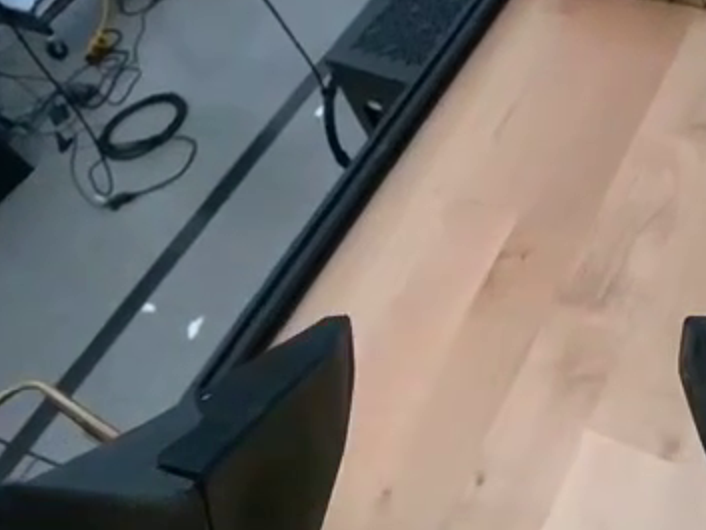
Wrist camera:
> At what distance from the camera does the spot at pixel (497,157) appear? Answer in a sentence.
The spot at pixel (497,157) lies at roughly 0.45 m from the camera.
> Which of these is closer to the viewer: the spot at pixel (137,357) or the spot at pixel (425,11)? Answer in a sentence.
Of the spot at pixel (137,357) and the spot at pixel (425,11), the shallower in depth is the spot at pixel (425,11).
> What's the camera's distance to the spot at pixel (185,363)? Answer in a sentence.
Measured from the camera, the spot at pixel (185,363) is 1.62 m away.
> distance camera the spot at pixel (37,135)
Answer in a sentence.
Relative to the camera, the spot at pixel (37,135) sits at a depth of 2.48 m.
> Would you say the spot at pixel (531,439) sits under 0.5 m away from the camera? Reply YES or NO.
YES.
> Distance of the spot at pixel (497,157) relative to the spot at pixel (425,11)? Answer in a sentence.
The straight-line distance between the spot at pixel (425,11) and the spot at pixel (497,157) is 0.68 m.
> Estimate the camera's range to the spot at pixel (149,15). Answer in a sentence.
The camera sees the spot at pixel (149,15) at a depth of 2.70 m.
